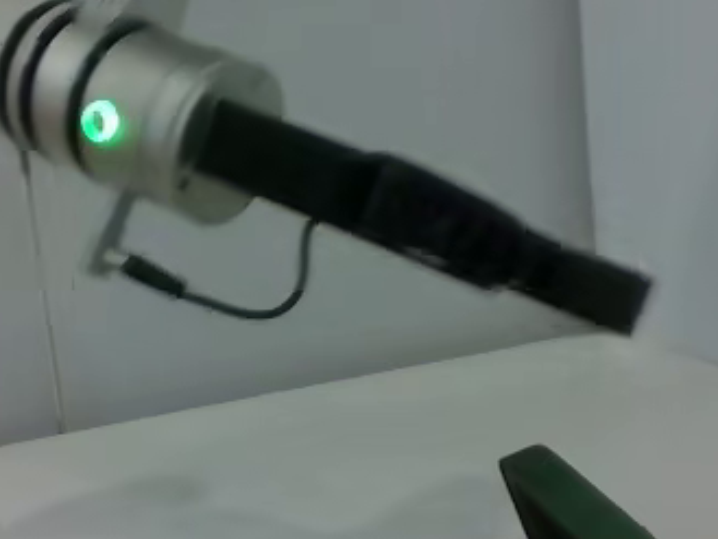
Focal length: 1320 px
* **camera range to the point at column 132, row 507:** 68 centimetres
* **straight-line distance the point at column 132, row 507 to the point at column 44, row 332:** 17 centimetres
* **viewer distance to the point at column 208, row 520:** 65 centimetres
* **the point at column 465, row 483 camera distance:** 67 centimetres
* **nearer item, the point at column 365, row 361 vs the point at column 522, row 435:** the point at column 522, row 435
* **viewer distance to the point at column 44, row 332:** 80 centimetres
* **the point at column 339, row 256 z-depth:** 88 centimetres
* **the point at column 208, row 520 distance from the point at column 339, row 256:** 27 centimetres
